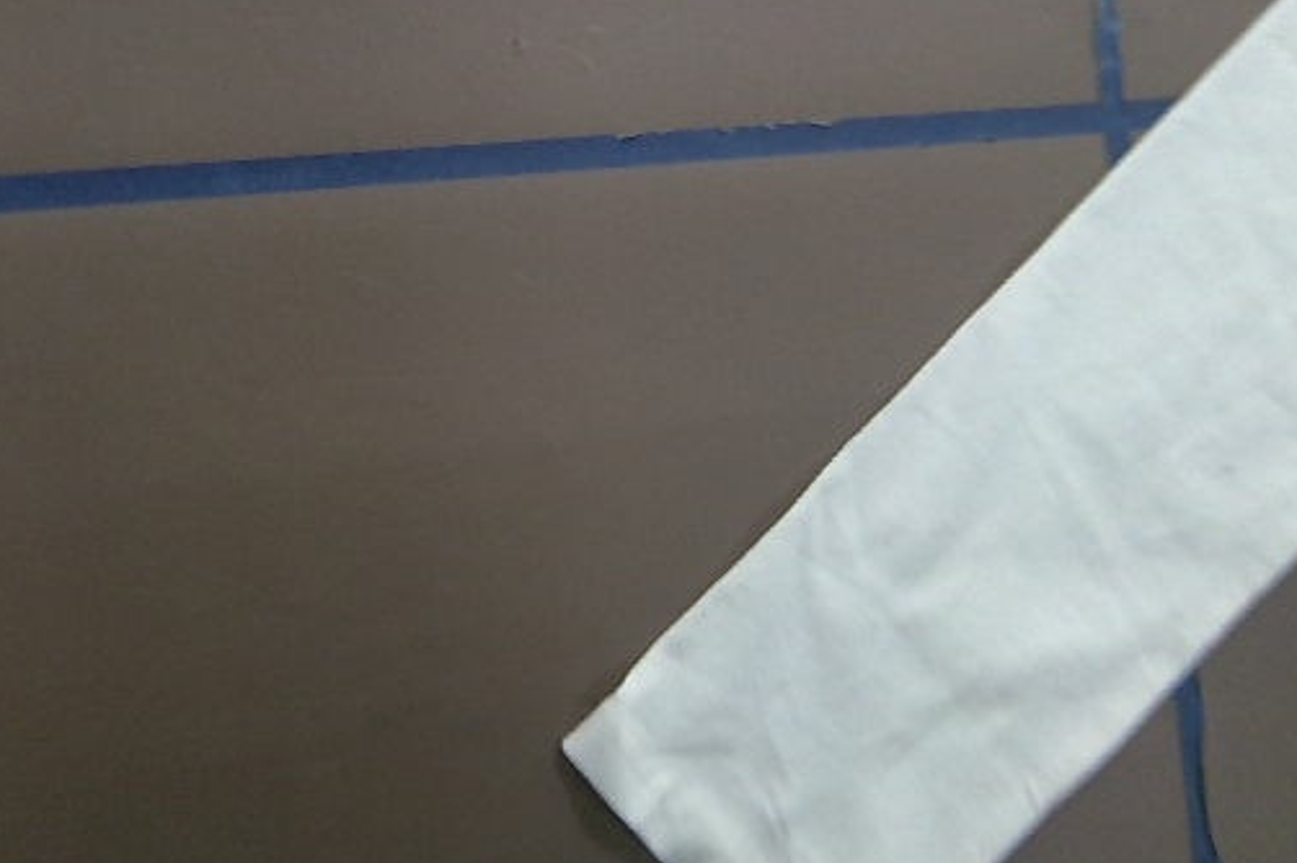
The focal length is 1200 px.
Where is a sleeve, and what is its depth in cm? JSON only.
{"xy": [998, 644], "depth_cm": 32.9}
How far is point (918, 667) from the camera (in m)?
0.325
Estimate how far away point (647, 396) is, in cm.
31.7
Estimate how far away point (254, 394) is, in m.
0.301
